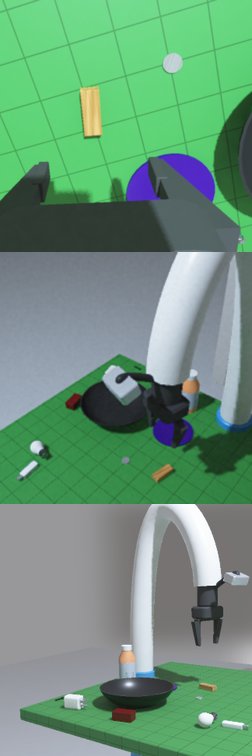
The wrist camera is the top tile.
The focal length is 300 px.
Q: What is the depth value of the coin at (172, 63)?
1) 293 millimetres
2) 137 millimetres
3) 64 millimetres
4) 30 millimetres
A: 1) 293 millimetres
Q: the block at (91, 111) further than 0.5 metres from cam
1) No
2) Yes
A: 1) No
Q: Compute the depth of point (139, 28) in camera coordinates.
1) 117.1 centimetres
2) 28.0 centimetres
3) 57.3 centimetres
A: 2) 28.0 centimetres
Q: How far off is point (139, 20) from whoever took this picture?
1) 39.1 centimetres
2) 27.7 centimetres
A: 2) 27.7 centimetres
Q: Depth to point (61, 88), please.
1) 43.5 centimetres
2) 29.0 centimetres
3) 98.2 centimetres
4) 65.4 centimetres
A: 2) 29.0 centimetres
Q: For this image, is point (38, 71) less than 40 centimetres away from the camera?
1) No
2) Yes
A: 2) Yes
